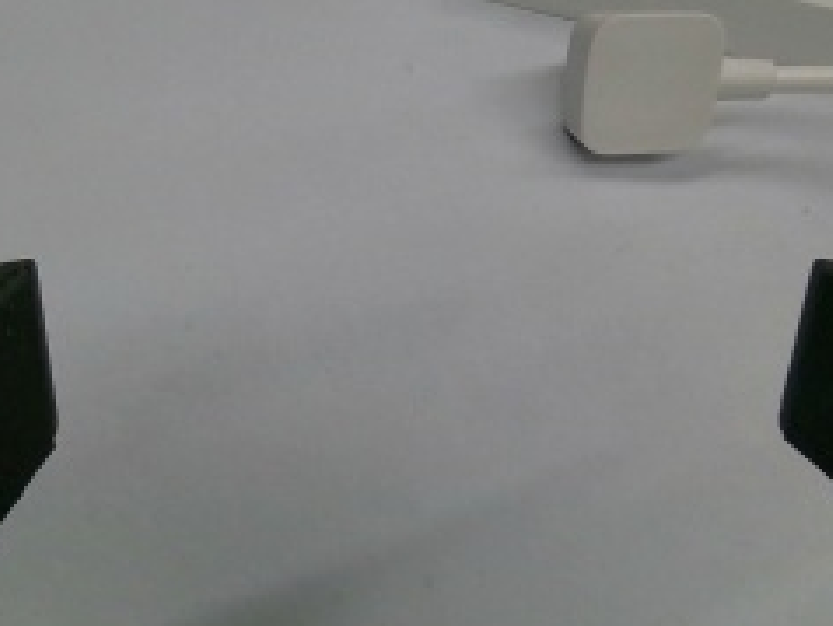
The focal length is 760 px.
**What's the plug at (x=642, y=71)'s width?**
Around 0.04 meters.

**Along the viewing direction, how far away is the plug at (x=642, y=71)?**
Around 0.19 meters.

